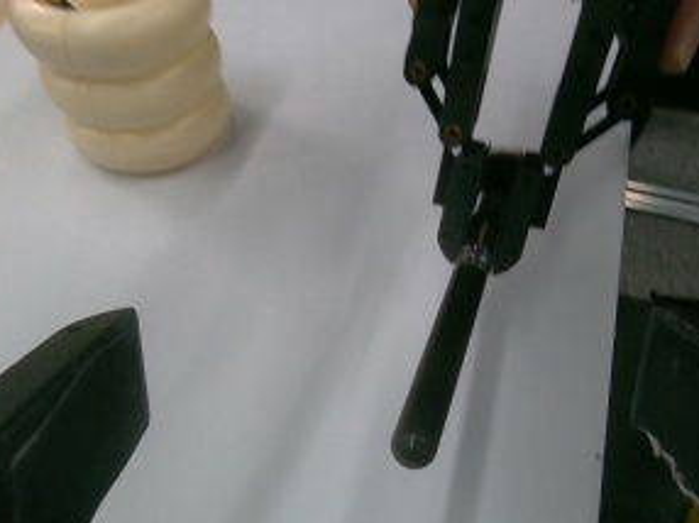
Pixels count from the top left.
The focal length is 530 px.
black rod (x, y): [443, 360]
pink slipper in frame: NO.
